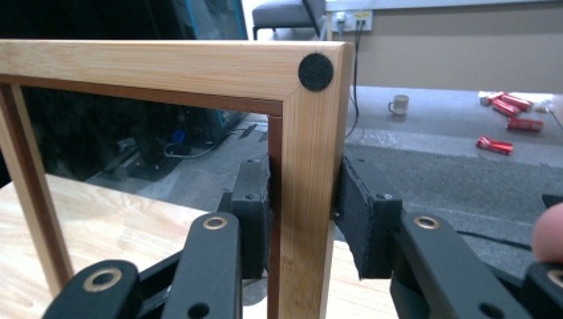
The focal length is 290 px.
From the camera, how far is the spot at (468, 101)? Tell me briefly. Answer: Maybe 5.7 feet.
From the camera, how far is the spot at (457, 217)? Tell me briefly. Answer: Maybe 3.7 feet.
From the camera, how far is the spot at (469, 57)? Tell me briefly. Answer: Maybe 3.8 feet.
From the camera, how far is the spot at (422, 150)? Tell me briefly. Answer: Maybe 4.7 feet.
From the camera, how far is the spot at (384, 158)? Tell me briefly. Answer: Maybe 4.7 feet.
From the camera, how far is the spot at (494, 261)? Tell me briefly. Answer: Maybe 3.1 feet.
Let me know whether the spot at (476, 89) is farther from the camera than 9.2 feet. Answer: no
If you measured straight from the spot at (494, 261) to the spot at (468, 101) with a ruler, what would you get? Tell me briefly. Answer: roughly 3.7 feet
